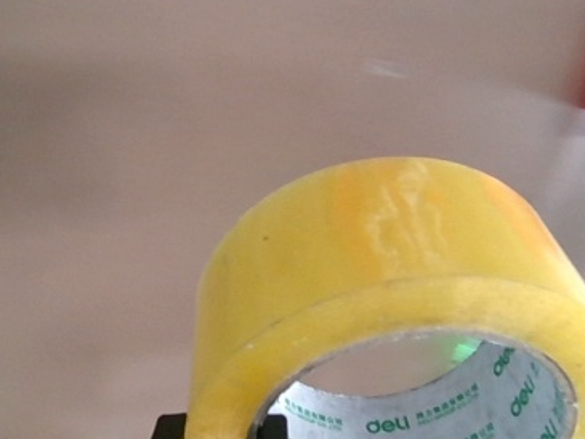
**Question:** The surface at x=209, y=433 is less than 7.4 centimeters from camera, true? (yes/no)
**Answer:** no

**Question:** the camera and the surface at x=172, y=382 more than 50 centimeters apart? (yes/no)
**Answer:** yes

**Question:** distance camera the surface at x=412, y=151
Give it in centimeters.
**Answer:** Somewhere near 61.9 centimeters.

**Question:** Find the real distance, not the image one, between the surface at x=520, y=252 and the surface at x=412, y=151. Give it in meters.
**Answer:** About 0.494 meters.

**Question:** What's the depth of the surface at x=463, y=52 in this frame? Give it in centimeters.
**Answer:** It's about 58.3 centimeters away.

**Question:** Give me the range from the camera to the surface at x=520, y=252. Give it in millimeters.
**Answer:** About 135 millimeters.

